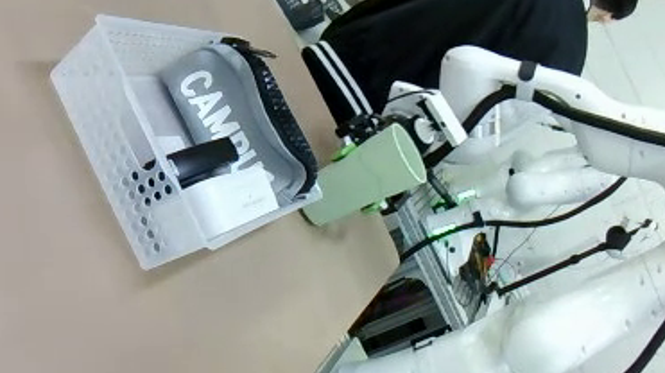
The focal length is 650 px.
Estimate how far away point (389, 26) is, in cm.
127.4
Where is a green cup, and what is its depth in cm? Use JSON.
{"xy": [384, 167], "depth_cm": 79.5}
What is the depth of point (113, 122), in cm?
50.7
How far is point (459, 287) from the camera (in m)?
2.06
